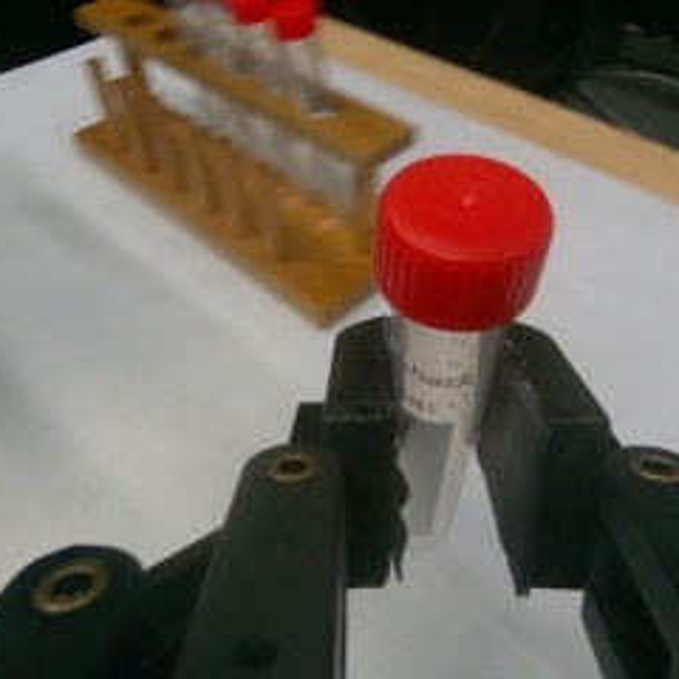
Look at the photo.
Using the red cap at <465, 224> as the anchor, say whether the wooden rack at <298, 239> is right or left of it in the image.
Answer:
left
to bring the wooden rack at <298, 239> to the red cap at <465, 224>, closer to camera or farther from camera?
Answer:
closer
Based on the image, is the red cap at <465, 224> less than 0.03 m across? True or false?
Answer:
true
